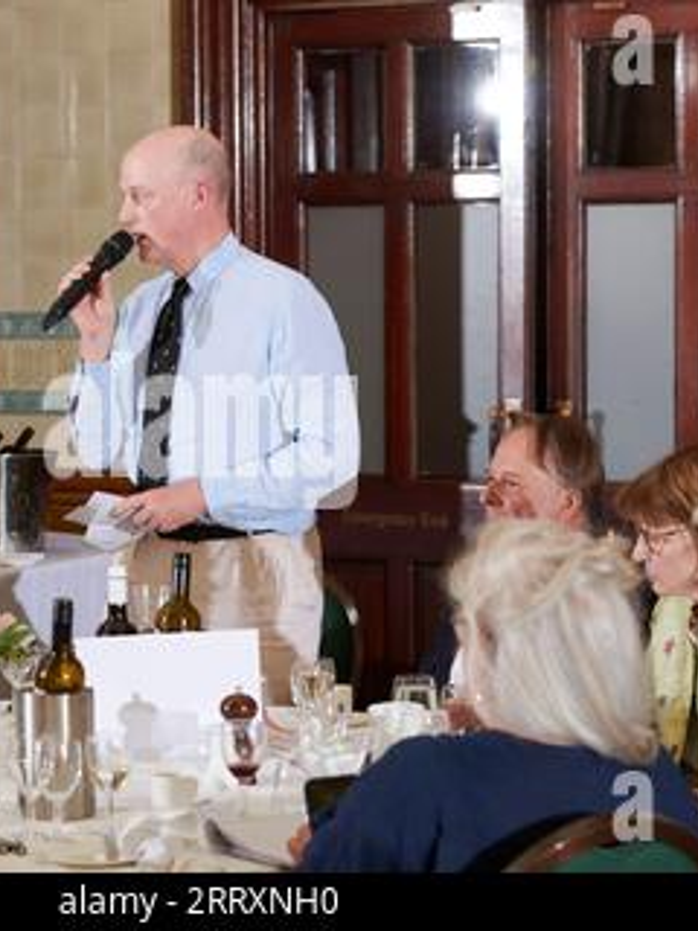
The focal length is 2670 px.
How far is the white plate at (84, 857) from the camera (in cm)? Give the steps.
Endpoints: (44, 860), (134, 859)
Real size ≈ 11.2 cm
Size in pixels = √((134 - 44)² + (860 - 859)²) = 90 px
Distance from the camera = focal length × real size / size in pixels = 2670 × 11.2 / 90 = 332.3 cm
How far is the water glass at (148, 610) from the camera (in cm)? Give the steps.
Endpoints: (149, 582), (149, 632)
Real size ≈ 8.4 cm
Size in pixels = 632 - 582 = 50 px
Distance from the camera = focal length × real size / size in pixels = 2670 × 8.4 / 50 = 448.6 cm
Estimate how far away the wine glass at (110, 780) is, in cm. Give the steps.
Endpoints: (107, 737), (114, 827)
Real size ≈ 13.0 cm
Size in pixels = √((114 - 107)² + (827 - 737)²) = 90 px
Distance from the camera = focal length × real size / size in pixels = 2670 × 13.0 / 90 = 385.7 cm
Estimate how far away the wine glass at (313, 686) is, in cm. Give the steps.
Endpoints: (321, 658), (321, 713)
Real size ≈ 8.3 cm
Size in pixels = 713 - 658 = 55 px
Distance from the camera = focal length × real size / size in pixels = 2670 × 8.3 / 55 = 402.9 cm
